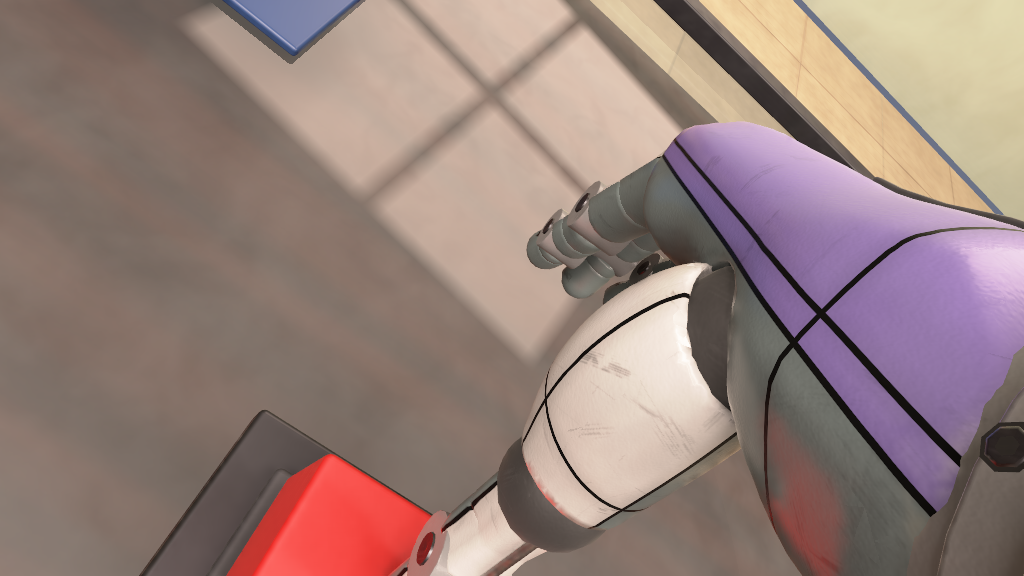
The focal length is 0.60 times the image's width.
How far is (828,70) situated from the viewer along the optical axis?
10.014 feet

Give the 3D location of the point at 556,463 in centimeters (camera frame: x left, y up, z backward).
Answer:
(-0.7, -2.8, -10.1)

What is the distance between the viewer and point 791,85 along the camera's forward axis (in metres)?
2.733

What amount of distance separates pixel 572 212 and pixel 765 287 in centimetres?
11.0

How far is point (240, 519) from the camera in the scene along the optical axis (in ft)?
0.603

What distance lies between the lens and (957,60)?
3.195 meters

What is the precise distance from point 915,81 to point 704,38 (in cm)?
352.0

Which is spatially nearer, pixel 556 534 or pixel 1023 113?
pixel 556 534

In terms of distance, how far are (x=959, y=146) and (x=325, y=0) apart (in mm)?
4132

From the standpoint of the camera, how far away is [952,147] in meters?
3.510

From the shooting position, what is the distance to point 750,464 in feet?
0.252

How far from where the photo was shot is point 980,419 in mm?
53

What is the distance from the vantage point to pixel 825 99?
2.882 meters

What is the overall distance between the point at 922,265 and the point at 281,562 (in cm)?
13.6

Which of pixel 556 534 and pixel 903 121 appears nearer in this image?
pixel 556 534

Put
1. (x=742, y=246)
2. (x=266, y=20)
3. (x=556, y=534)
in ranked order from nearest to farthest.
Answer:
1. (x=742, y=246)
2. (x=556, y=534)
3. (x=266, y=20)

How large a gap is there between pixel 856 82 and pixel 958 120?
0.701m

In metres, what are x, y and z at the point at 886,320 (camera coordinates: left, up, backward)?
(-0.037, -0.003, -0.062)

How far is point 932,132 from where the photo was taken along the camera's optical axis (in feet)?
11.453

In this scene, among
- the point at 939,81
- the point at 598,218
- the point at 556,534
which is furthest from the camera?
the point at 939,81

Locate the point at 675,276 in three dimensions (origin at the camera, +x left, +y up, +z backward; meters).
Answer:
(-0.024, 0.002, -0.093)

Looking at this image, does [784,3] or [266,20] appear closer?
[266,20]

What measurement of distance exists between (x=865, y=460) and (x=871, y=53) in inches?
155.66
